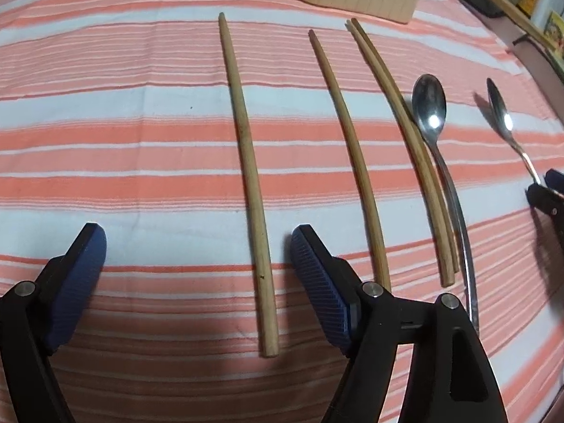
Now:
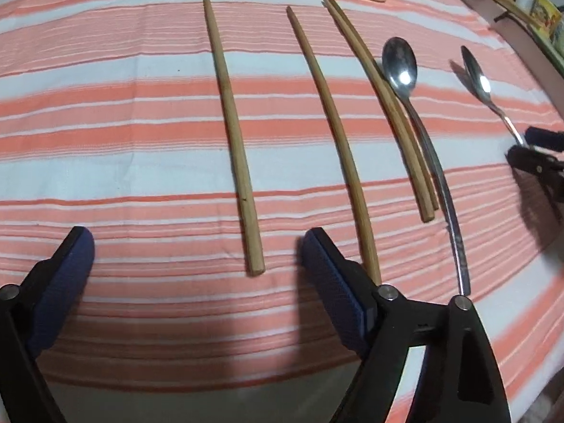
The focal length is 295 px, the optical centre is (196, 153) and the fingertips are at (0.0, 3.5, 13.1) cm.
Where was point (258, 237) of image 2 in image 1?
[274, 316]
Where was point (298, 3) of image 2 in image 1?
[320, 25]
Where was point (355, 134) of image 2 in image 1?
[381, 189]
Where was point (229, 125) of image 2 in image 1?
[247, 180]
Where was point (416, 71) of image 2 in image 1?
[445, 111]
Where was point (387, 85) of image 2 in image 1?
[415, 128]
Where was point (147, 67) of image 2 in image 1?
[155, 102]
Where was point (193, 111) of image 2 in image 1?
[207, 161]
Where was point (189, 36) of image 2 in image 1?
[203, 63]
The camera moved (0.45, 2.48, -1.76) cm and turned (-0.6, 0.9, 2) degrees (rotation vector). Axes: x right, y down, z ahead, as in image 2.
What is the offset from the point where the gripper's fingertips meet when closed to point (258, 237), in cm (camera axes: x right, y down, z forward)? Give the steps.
Same point in image 1: (274, 316)
Lens distortion: too large to triangulate
Depth by eye ≈ 11.3 cm
Right of the camera ≈ 2.5 cm
Down from the camera ≈ 3.4 cm
From the fingertips = (right, down, depth) − fingertips = (2.5, 3.4, 11.3) − (0.0, 3.5, 13.1) = (2.5, -0.1, -1.8) cm
Is that point where the fingertips would close? maybe
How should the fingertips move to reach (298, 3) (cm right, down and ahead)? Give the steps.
Same point in image 1: (320, 25)
Lens distortion: too large to triangulate
Depth by eye ≈ 24.4 cm
Right of the camera ≈ 9.8 cm
Down from the camera ≈ -14.3 cm
From the fingertips = (right, down, depth) − fingertips = (9.8, -14.3, 24.4) − (0.0, 3.5, 13.1) = (9.8, -17.8, 11.3) cm
Is that point where the fingertips would close? no
